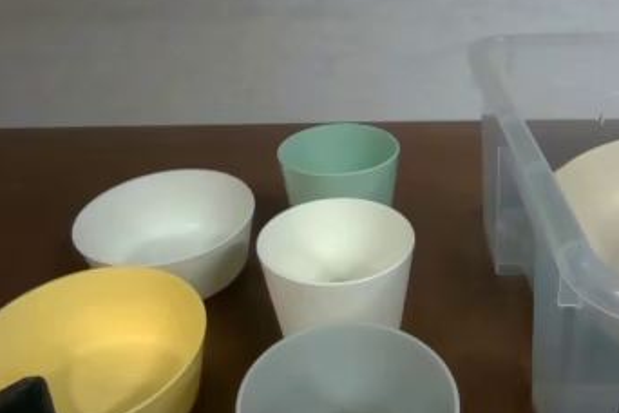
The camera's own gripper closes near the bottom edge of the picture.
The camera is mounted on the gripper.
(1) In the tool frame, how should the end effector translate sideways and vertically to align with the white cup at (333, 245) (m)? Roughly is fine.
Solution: left 0.01, down 0.10
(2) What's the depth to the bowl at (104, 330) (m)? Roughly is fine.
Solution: 0.34
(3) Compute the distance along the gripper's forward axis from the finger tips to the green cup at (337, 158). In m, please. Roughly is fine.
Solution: 0.31
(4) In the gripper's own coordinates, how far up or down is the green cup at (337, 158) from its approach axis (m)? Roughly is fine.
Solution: down 0.08
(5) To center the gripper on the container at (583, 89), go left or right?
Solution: right
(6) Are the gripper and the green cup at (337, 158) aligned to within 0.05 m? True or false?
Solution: False.
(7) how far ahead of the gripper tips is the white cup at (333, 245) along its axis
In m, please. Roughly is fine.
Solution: 0.21
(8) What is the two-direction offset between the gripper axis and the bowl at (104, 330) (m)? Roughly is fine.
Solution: left 0.14, down 0.15
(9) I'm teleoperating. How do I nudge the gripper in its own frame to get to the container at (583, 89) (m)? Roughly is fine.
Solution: right 0.16, down 0.04, forward 0.32
